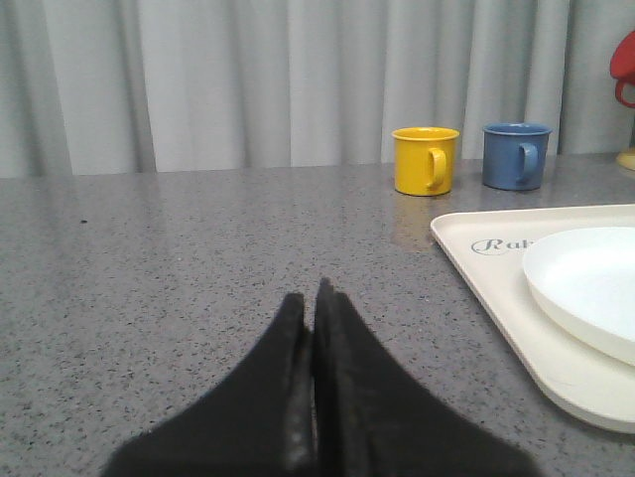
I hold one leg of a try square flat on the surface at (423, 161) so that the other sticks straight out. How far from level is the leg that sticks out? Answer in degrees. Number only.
6
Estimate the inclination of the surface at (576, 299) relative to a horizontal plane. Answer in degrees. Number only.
1
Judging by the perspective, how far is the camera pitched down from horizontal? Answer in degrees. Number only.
22
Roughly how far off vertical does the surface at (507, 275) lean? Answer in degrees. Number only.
90
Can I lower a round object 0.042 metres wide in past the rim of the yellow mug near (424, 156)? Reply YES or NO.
YES
